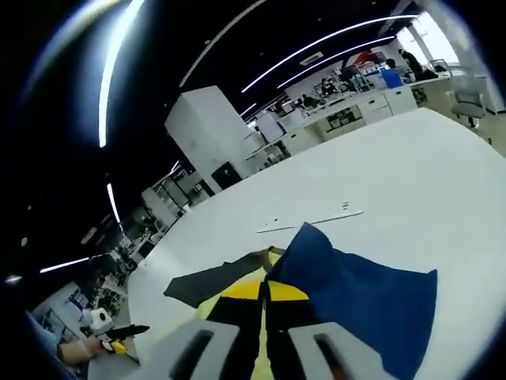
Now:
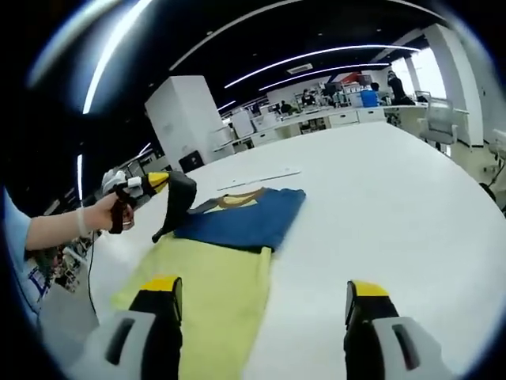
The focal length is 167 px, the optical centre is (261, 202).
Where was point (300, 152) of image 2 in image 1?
[350, 168]
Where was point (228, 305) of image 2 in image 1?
out of view
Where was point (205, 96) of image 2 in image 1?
[224, 105]
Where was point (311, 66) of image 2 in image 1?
[321, 54]
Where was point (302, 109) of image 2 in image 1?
[325, 99]
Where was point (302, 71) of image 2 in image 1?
[314, 61]
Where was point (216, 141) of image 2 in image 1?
[246, 149]
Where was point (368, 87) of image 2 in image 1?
[384, 65]
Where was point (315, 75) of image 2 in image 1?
[327, 62]
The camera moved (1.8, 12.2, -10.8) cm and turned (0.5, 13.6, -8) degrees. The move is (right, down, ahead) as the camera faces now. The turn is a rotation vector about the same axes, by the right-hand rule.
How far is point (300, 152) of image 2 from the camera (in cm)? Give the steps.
Same point in image 1: (350, 168)
Lens distortion: too large to triangulate
Estimated depth ~ 60.0 cm
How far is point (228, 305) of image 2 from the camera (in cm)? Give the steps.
Same point in image 1: out of view, so can't triangulate
Estimated depth ~ 16.1 cm
